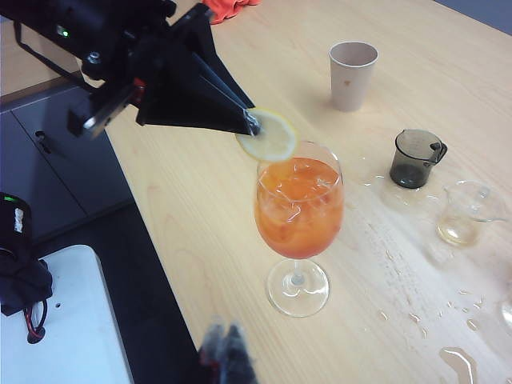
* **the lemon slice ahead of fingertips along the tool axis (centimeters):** 18.2
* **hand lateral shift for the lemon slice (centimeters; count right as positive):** 1.5
